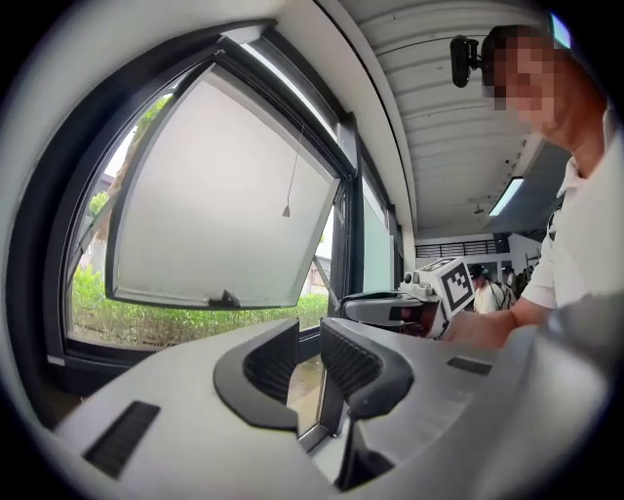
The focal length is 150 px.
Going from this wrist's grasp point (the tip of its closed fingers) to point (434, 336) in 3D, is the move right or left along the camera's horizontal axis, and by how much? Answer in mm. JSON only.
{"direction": "right", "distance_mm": 156}

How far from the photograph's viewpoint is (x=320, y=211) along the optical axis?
80.7 cm

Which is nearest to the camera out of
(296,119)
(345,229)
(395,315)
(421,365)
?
(421,365)

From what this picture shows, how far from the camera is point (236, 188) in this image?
18.37 inches

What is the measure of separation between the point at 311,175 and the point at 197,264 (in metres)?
0.630

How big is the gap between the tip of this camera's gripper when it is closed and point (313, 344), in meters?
0.398

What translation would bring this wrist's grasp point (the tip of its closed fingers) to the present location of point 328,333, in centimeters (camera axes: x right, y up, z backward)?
(0.5, -0.6, 1.6)

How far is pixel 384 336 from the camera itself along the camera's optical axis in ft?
0.209

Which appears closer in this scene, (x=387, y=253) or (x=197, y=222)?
(x=197, y=222)

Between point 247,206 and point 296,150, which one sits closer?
point 247,206

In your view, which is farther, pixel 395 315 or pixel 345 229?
pixel 345 229

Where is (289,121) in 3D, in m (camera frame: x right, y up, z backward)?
(-0.079, 0.485, -0.457)

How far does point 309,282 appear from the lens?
2.579 ft

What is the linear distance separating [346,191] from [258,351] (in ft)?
2.679

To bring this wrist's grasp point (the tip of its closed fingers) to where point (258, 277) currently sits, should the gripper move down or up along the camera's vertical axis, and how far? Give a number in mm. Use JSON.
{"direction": "down", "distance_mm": 76}

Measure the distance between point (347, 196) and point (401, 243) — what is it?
269.5 cm

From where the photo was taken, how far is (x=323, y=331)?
0.099 m

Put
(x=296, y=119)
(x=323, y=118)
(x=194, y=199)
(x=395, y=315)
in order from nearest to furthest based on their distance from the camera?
(x=395, y=315) < (x=194, y=199) < (x=296, y=119) < (x=323, y=118)

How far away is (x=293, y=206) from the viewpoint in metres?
0.669

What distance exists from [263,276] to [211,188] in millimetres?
413

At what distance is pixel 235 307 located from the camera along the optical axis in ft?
1.729

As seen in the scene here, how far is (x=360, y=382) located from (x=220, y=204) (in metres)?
0.552

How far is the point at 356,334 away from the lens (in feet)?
0.243

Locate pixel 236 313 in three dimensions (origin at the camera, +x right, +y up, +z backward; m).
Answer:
(-0.309, -0.275, -0.552)

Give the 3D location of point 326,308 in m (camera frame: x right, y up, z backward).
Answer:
(0.082, -0.303, -0.714)

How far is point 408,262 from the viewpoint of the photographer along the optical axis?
270.0 centimetres

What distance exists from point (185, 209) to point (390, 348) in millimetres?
550
